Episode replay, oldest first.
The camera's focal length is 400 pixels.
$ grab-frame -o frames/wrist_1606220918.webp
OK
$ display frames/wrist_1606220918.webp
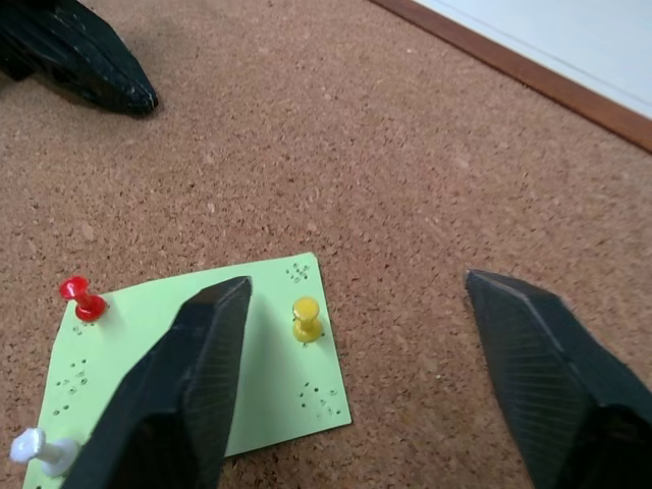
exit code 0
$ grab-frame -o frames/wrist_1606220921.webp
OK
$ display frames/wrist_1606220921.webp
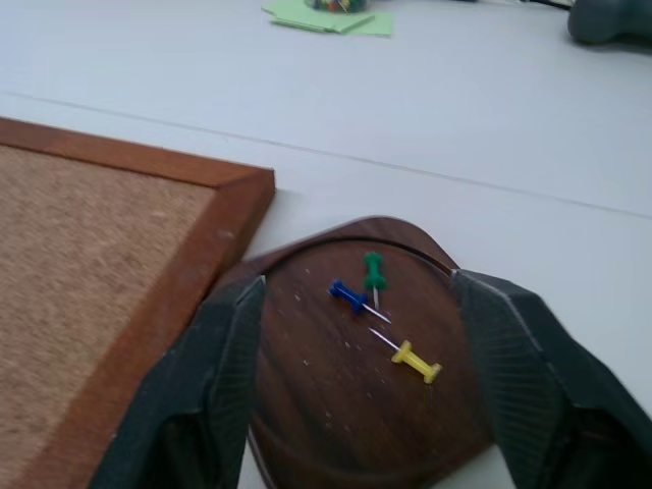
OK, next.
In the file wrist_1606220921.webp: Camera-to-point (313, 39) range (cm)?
32.6
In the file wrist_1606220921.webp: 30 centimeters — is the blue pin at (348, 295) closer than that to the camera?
yes
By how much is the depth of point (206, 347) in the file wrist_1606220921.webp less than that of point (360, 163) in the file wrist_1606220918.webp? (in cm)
8.3
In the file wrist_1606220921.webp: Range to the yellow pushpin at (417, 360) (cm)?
12.8
